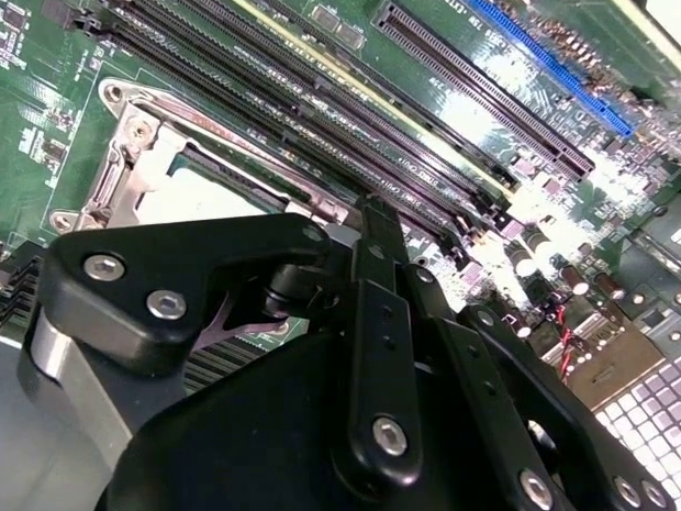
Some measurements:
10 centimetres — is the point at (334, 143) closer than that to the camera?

nope

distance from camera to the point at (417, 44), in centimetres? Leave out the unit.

12.9

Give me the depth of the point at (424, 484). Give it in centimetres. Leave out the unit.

6.9

